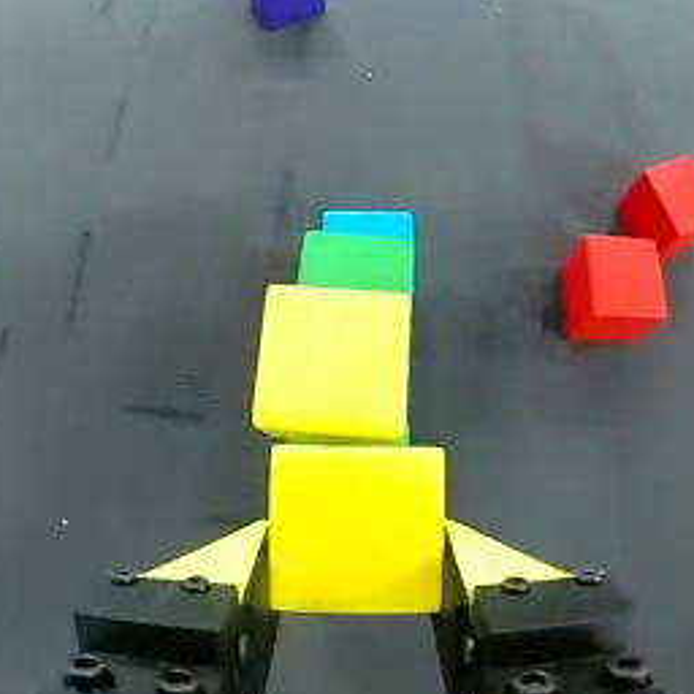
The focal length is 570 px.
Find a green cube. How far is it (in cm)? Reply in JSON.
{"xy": [361, 261], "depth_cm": 15.3}
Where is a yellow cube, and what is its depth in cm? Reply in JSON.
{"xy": [356, 511], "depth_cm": 10.0}
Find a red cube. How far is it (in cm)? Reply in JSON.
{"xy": [673, 204], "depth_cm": 19.1}
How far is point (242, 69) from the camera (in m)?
0.25
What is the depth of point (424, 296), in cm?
21.2
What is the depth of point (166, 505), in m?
0.19
